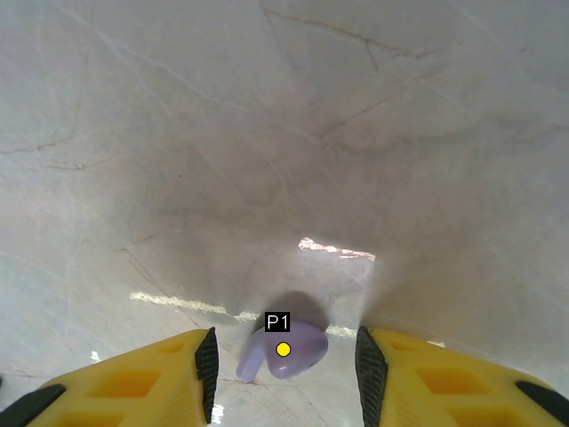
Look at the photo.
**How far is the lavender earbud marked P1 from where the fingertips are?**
0.5 cm in a straight line.

